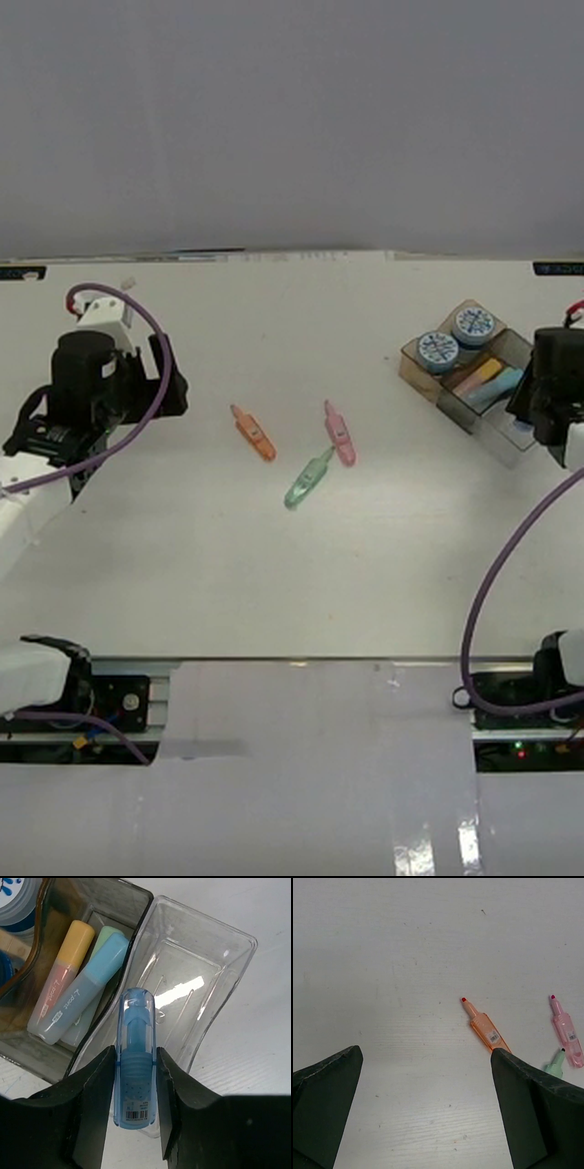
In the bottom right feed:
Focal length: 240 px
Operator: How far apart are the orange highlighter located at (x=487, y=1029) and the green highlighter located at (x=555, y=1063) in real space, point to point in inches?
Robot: about 4.7 inches
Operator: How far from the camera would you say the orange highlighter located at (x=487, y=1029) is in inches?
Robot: about 12.8 inches
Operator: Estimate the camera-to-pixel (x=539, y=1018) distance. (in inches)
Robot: about 14.4 inches
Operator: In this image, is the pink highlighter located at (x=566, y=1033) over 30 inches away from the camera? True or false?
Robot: false
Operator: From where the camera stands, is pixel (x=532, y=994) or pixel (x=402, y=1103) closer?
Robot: pixel (x=402, y=1103)
